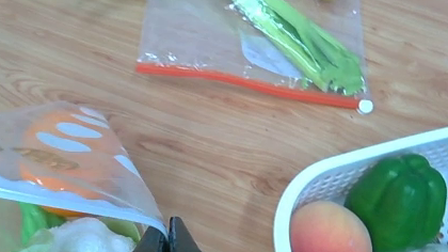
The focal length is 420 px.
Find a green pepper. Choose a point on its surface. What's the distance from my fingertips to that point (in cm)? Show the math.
Where the fingertips would meet: pixel (168, 233), depth ≈ 14.9 cm
Green pepper: pixel (397, 199), depth ≈ 33.3 cm
Forward = object depth - fingertip depth = 33.3 - 14.9 = 18.4 cm
Right of the fingertips ≈ 18.5 cm
Down from the fingertips ≈ -0.2 cm
Total distance = √(forward² + right² + down²) = √(18.4² + 18.5² + (-0.2)²) = 26.1 cm
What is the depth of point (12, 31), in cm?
48.3
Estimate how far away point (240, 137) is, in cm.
44.8
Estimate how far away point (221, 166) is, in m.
0.435
